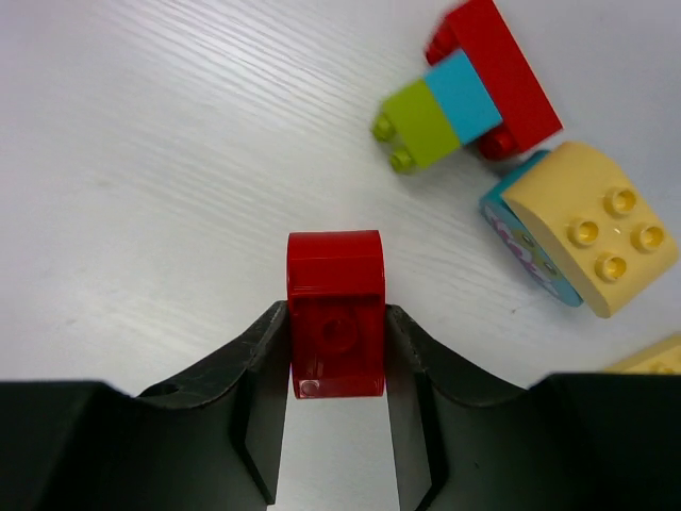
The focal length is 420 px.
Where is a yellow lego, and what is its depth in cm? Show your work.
Position in the image: (582, 210)
Edges: (542, 160), (644, 287)
Size in pixels = √((644 − 542)² + (287 − 160)²) = 163 px
Real size ≈ 5.7 cm
Distance from the camera = focal length × real size / size in pixels = 420 × 5.7 / 163 = 14.7 cm
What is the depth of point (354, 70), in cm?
19.0
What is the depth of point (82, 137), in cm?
19.1
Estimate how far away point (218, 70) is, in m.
0.189
